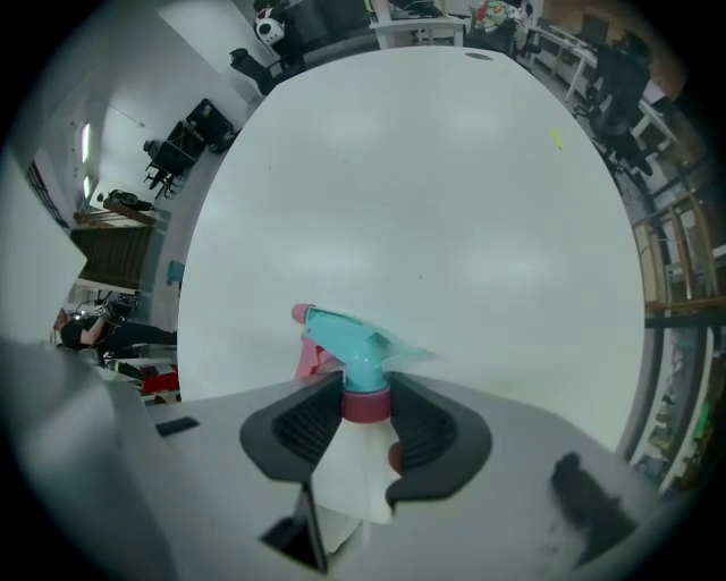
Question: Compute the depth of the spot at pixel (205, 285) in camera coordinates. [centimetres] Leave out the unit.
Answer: 25.2

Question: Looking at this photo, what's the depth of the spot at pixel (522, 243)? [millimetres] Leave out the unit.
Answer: 132

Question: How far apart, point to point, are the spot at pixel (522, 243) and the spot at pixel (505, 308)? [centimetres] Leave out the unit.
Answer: 6.8

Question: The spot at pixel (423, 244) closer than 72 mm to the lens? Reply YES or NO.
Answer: NO.

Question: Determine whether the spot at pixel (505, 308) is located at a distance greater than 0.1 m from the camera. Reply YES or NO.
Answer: YES.

